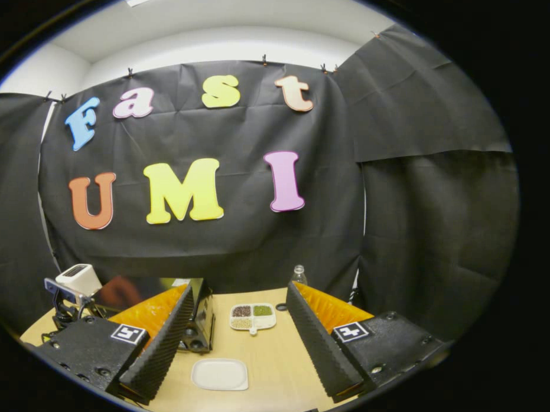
(1) I'm checking: the spot at pixel (321,223) further than 120 cm from the camera? Write 1 for yes and 0 for no.
Solution: 0
(2) From where this photo was taken, how far away is the spot at pixel (103,262)? In centimetres, please.
Solution: 56.1
(3) Please report the distance between the lens and the spot at pixel (247,234). In centimetres, please.
Solution: 79.3
(4) From the camera, how far is the spot at pixel (153,268)? In centimetres, please.
Solution: 66.8
(5) Please report the distance between the lens and the spot at pixel (95,258). In centimetres, please.
Solution: 54.4
